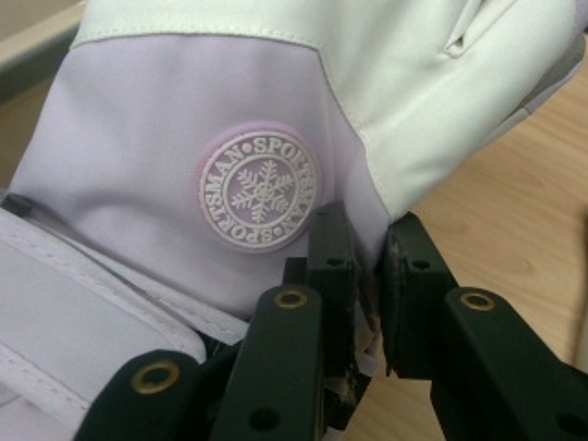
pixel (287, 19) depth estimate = 8.5 cm
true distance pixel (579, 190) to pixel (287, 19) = 24.9 cm
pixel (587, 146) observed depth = 26.6 cm
